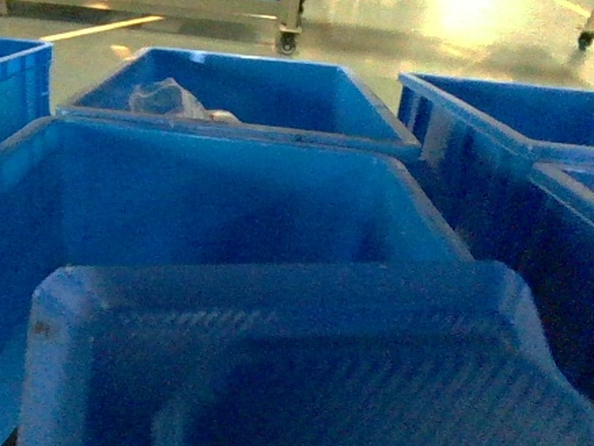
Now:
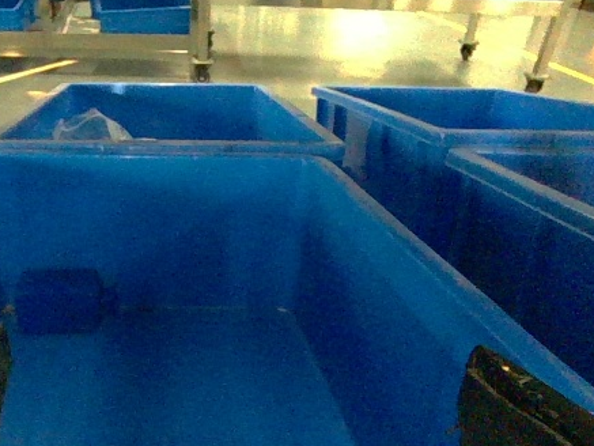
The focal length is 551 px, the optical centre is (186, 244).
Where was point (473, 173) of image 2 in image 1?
[557, 193]
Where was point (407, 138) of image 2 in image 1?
[490, 144]
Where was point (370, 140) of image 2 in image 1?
[452, 139]
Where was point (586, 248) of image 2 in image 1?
out of view
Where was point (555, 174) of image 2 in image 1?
out of view
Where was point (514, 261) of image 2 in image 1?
[585, 293]
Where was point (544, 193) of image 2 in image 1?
out of view
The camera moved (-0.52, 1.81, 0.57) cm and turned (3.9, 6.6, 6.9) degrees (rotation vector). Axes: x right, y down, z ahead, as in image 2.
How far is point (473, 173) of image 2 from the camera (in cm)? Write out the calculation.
Same point in image 1: (557, 193)
Lens distortion: small
Without the rotation = (557, 193) rotated by (-3.9, -6.6, -6.9) degrees = (463, 195)
Parallax in y = 195 − 173 = 22 px
Pixels from centre = 195 − 244 = -49 px
Depth = (focal length × move down − pixels from centre × move ahead) ÷ parallax = (551 × 1.81 − (-49) × 0.57) ÷ 22 = (997.31 − (-27.93)) ÷ 22 = 1025.24 ÷ 22 = 46.6 cm
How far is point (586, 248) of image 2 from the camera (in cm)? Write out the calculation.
Same point in image 1: out of view, so can't triangulate
Estimated depth ≈ 34.7 cm
